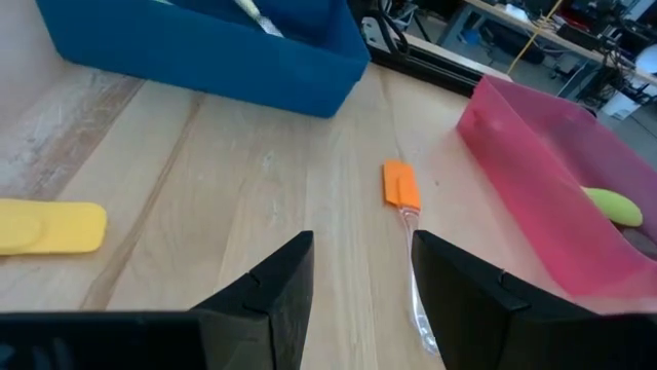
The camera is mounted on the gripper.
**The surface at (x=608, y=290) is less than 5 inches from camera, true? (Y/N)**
N.

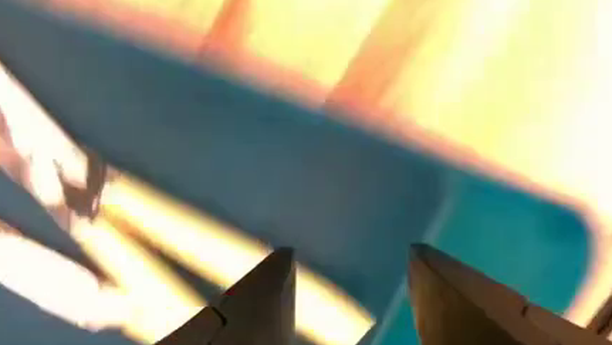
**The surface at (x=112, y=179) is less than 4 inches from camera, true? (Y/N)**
N.

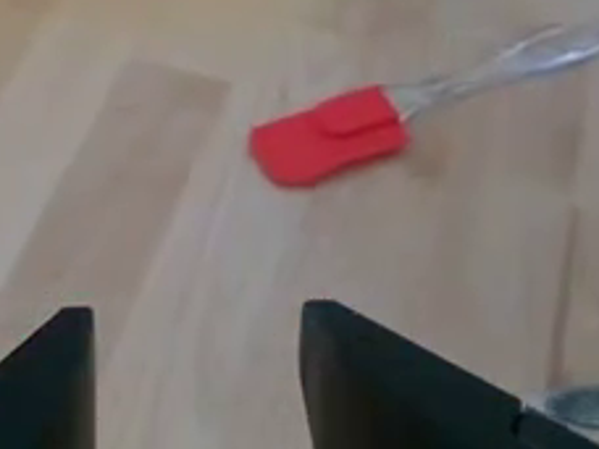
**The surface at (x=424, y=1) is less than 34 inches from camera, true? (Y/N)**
Y.

